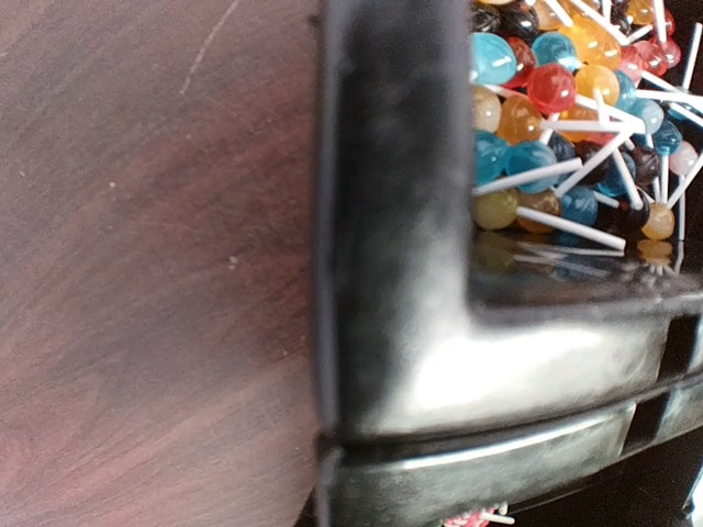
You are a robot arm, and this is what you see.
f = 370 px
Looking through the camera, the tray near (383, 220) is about 0.032 meters away.
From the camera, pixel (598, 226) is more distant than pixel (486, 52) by 0.024 meters.
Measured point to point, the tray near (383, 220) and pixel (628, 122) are 0.109 meters apart.
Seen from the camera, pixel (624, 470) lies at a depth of 0.133 meters.
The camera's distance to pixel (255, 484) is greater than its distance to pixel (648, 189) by 0.027 meters.
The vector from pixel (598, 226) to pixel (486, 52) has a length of 0.064 meters.
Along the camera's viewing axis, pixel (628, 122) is 0.089 meters out.
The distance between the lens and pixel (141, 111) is 0.096 meters.
